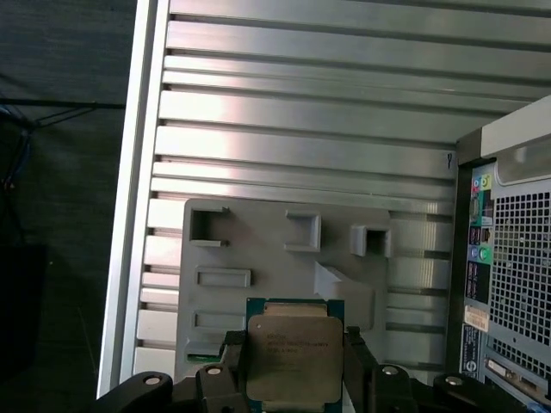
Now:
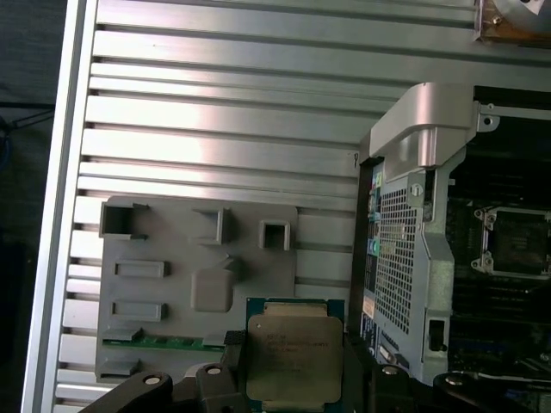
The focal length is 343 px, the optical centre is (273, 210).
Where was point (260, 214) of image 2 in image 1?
[352, 219]
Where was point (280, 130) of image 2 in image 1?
[368, 128]
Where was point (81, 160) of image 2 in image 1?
[154, 160]
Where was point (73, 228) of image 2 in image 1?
[147, 233]
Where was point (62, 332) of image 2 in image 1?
[136, 345]
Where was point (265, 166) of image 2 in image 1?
[353, 167]
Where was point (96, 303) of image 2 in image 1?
[174, 314]
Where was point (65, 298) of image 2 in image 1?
[139, 308]
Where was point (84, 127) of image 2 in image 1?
[158, 125]
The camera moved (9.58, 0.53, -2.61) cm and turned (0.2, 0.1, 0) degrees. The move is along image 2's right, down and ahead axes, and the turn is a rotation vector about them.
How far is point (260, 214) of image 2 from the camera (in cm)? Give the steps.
In image 1: (352, 219)
Lens distortion: small
Corrected for the turn = (352, 219) rotated by (-0.2, -0.1, 0) degrees = (351, 220)
Parallax in x = 351 - 260 = 91 px
Pixels from centre = 351 - 273 = 78 px
Depth = (focal length * move right - pixels from centre * move ahead) / parallax = (343 * 9.58 - 78 * (-2.61)) / 91 = (3285.94 - (-203.58)) / 91 = 3489.52 / 91 = 38.3 cm
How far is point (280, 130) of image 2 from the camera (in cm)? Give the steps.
In image 1: (368, 128)
Lens distortion: small
Corrected for the turn = (368, 128) rotated by (-0.2, -0.1, 0) degrees = (367, 129)
Parallax in x = 367 - 280 = 87 px
Pixels from centre = 367 - 273 = 94 px
Depth = (focal length * move right - pixels from centre * move ahead) / parallax = (343 * 9.58 - 94 * (-2.61)) / 87 = (3285.94 - (-245.34)) / 87 = 3531.28 / 87 = 40.6 cm
